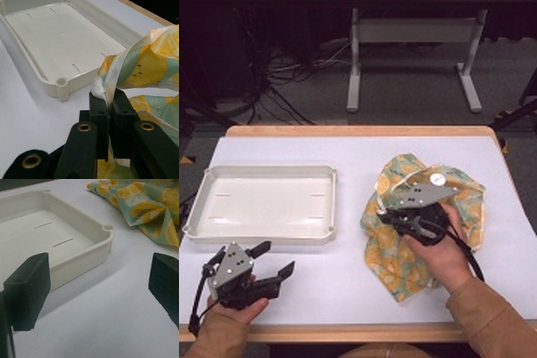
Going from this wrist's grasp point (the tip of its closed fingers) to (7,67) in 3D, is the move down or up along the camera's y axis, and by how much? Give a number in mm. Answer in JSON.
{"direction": "up", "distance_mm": 46}

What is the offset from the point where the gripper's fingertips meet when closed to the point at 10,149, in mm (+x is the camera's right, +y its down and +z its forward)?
(-107, 67, 85)

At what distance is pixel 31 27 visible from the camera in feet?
1.219

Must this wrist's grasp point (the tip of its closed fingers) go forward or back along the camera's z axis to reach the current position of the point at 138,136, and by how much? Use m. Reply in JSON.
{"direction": "back", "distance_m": 0.047}

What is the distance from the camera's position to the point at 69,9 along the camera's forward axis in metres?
0.437

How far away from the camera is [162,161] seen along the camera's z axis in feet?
0.166

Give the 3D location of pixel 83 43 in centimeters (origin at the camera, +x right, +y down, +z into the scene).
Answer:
(-1.3, -9.6, 33.8)

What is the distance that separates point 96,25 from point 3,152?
0.319 metres

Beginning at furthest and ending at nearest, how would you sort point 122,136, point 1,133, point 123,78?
point 1,133
point 123,78
point 122,136

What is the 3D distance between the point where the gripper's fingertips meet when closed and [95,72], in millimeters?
138

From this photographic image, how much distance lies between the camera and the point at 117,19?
0.335 metres

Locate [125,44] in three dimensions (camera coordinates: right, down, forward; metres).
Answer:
(0.074, -0.094, 0.336)

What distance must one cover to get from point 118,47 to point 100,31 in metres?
0.070

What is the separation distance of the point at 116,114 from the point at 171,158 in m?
0.031

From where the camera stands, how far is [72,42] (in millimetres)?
339

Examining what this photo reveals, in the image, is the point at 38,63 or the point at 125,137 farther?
the point at 38,63

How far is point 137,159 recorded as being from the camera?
0.070 m

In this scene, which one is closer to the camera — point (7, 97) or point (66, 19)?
point (7, 97)

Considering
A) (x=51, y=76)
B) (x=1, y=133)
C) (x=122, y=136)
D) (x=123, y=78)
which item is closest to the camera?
(x=122, y=136)

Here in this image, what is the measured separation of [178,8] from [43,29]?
1422 mm

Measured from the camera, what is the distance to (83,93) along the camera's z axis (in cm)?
25.6

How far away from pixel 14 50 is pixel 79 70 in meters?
0.140

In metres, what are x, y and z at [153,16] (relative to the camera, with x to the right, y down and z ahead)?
(0.187, -0.215, 0.469)

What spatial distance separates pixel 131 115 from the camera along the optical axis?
7.6 centimetres

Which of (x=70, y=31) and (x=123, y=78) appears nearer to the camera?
(x=123, y=78)

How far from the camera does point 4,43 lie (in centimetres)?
33.3

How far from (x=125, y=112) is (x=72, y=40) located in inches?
11.55
